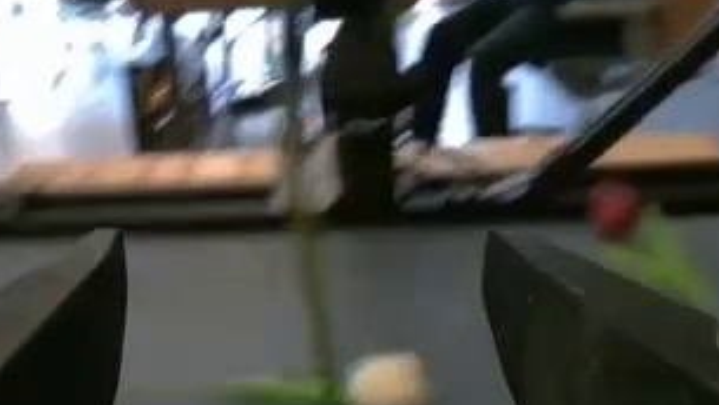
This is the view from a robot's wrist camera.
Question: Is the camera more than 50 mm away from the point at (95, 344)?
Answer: Yep

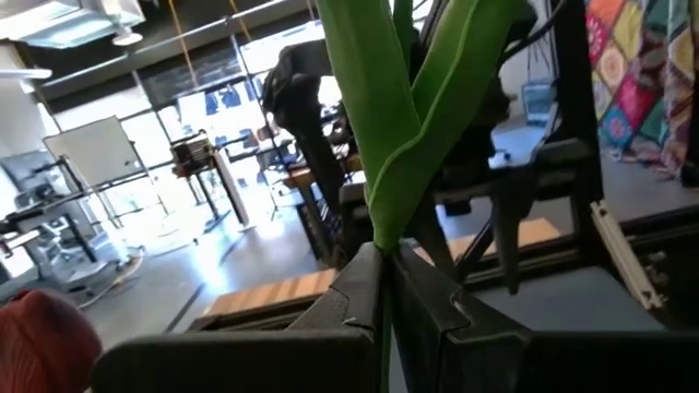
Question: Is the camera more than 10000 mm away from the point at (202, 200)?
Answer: Nope

